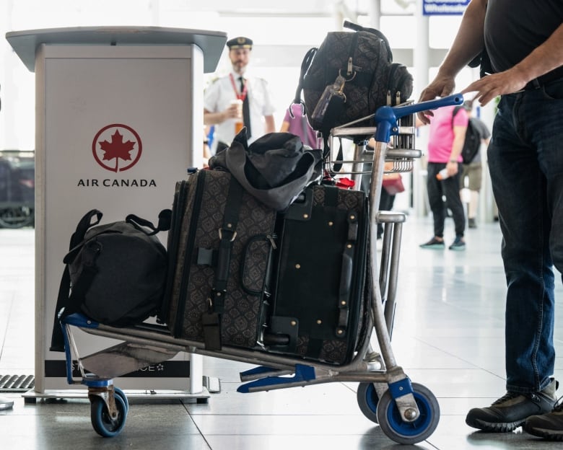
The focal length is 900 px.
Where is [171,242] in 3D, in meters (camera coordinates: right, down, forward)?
(-0.31, 0.05, 2.55)

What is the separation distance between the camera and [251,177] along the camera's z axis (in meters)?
2.42

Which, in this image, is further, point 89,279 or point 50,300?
point 50,300

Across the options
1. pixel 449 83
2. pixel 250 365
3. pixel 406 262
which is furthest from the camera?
pixel 406 262

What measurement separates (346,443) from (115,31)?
1.53 m

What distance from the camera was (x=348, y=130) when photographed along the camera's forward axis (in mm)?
2643

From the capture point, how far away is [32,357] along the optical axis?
397cm

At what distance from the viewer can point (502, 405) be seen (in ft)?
9.29

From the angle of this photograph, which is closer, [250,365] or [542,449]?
[542,449]

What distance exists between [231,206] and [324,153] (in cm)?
41

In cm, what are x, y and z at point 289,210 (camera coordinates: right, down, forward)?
(2, -4, 248)

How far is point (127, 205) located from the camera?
10.2ft

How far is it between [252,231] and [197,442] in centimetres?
63

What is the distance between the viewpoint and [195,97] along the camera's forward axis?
123 inches

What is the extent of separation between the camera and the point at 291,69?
18.2 m

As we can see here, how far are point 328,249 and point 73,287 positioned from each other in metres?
0.71

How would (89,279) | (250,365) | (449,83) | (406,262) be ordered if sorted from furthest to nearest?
(406,262) > (250,365) > (449,83) > (89,279)

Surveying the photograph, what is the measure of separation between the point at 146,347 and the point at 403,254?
731cm

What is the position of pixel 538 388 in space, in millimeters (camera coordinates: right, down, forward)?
(822, 524, 2881)

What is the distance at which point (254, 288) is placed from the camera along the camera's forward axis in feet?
8.05

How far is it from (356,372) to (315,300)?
26 centimetres

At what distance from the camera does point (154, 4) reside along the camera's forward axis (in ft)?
56.1

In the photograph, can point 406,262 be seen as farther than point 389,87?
Yes
